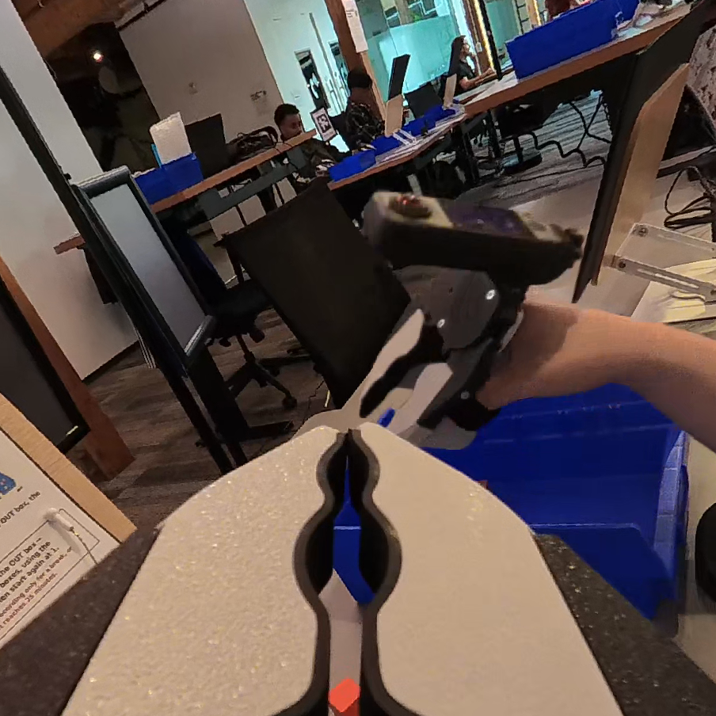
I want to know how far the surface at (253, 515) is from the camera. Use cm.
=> Approximately 9.6 centimeters.
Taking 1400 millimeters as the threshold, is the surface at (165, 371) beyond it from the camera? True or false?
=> true
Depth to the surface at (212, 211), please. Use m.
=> It's about 2.687 meters away.
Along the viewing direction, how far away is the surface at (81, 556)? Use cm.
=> Estimated at 48.8 centimeters.
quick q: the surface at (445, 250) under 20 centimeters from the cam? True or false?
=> false
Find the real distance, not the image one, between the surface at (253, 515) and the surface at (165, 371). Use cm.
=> roughly 220.8 centimeters
